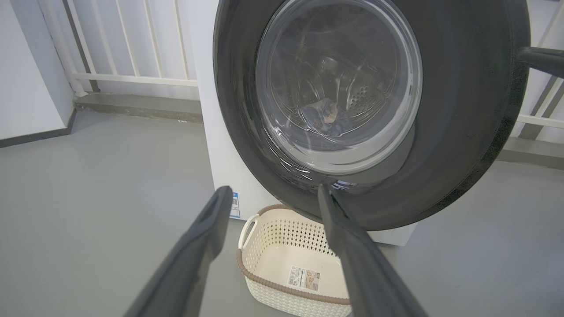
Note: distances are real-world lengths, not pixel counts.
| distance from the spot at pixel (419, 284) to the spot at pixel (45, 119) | 181.7 centimeters. |
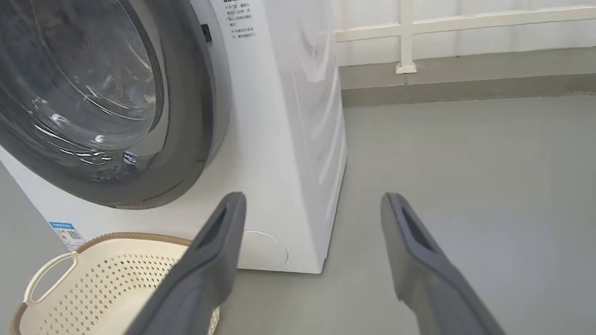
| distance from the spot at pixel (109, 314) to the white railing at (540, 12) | 130.3 centimeters. |
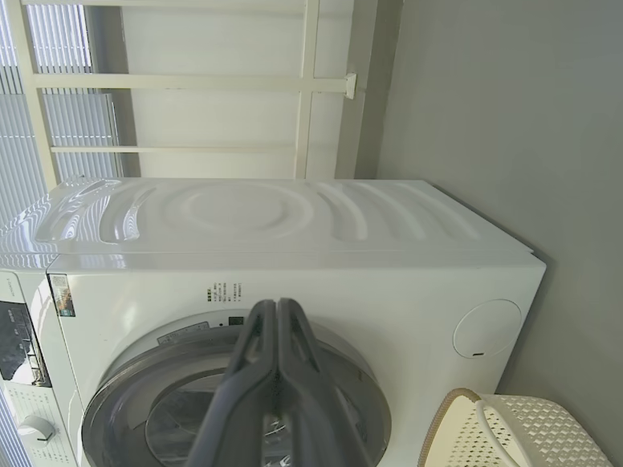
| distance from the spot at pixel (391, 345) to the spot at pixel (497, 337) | 15.4 centimeters. |
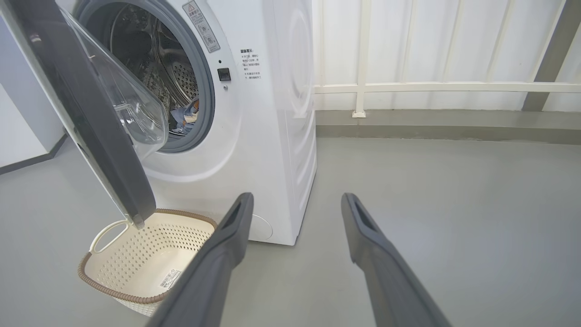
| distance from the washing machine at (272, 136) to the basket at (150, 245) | 47.8 centimeters. |
